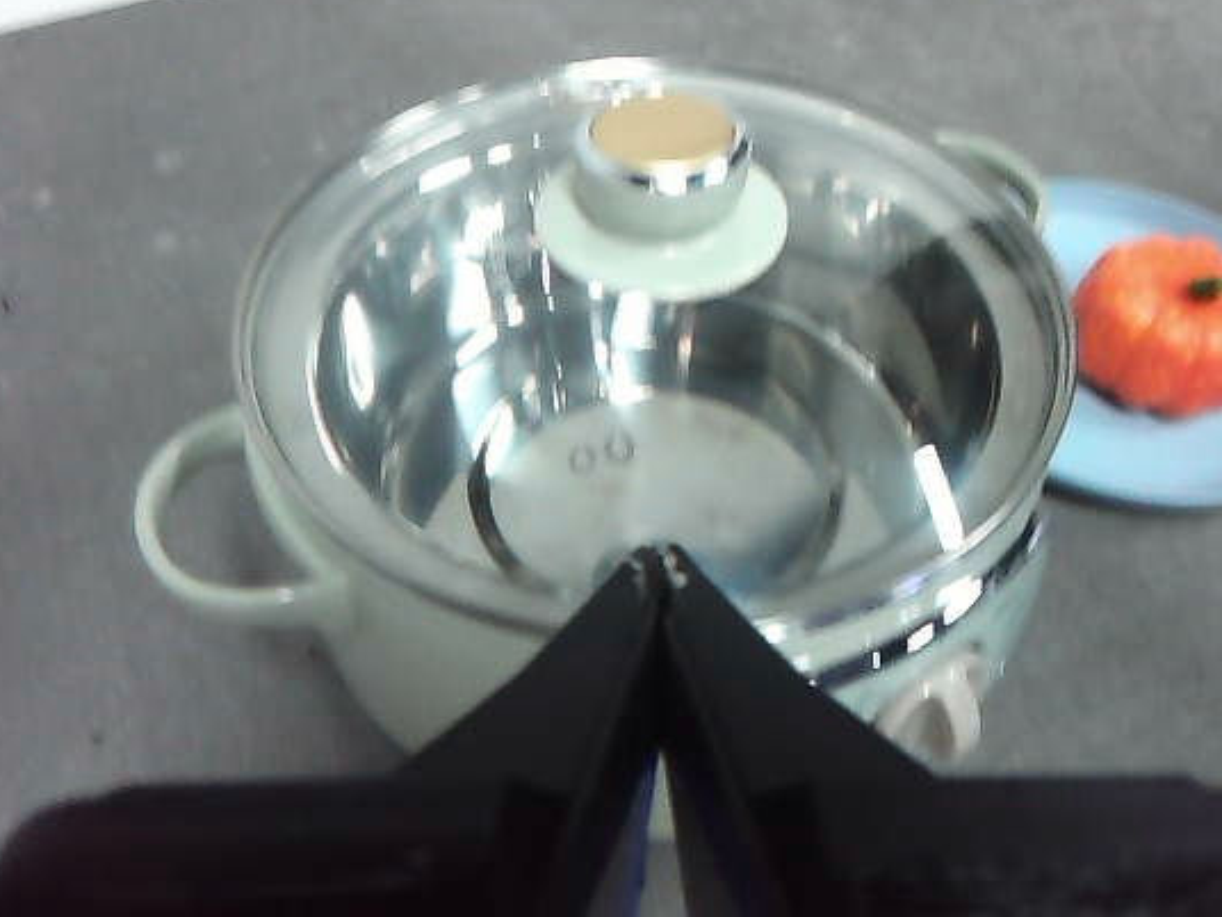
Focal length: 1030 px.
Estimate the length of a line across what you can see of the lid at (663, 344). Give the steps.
True size ≈ 23.8 cm
Edge pixels: (238, 336), (1070, 352)
Apparent size = sqrt((1070 - 238)^2 + (352 - 336)^2) = 832 px
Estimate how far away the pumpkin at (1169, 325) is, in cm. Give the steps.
True size ≈ 8.2 cm
Edge pixels: (1130, 403), (1212, 240)
Apparent size = sqrt((1212 - 1130)^2 + (403 - 240)^2) = 182 px
Distance = focal length * true size / apparent size = 1030 * 8.2 / 182 = 46.4 cm
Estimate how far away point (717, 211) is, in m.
0.269
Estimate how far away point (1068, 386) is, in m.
0.287
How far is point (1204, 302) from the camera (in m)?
0.427
